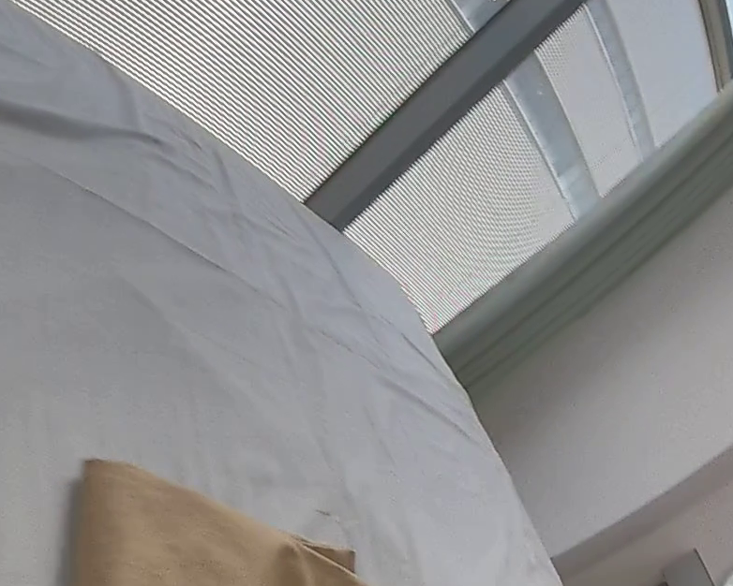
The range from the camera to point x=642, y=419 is 178.4 cm.
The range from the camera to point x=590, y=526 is 169.5 cm.
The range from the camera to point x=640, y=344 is 190.8 cm.
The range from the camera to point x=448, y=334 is 189.9 cm.
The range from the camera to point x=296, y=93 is 129.6 cm.
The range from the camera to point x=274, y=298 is 63.8 cm.
